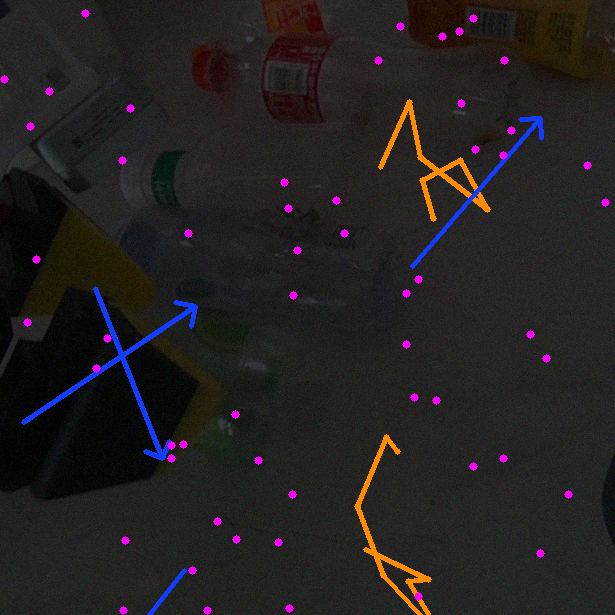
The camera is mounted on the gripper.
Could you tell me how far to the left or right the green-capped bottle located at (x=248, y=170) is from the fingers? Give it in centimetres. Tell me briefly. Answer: Roughly 2.4 cm left.
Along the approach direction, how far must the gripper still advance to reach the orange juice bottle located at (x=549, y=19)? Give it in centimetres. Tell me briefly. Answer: Around 32.1 cm forward.
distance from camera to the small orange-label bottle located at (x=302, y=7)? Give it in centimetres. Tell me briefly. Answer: Estimated at 45.8 cm.
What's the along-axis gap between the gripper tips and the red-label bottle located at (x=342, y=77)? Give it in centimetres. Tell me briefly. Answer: Approximately 33.3 cm.
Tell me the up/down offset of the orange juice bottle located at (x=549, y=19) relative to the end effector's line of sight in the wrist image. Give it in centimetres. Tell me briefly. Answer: Shift 2.9 cm up to line up.
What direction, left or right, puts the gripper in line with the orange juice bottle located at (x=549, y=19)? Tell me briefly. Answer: From what I can see, right.
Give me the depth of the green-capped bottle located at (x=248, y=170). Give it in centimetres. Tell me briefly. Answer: It's about 35.7 cm away.
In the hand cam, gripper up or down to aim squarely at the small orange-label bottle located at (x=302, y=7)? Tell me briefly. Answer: The answer is up.
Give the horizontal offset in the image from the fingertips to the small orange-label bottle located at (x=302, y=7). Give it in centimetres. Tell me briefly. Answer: Maybe 0.8 cm right.
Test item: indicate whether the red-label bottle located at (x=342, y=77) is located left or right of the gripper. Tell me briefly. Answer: Right!
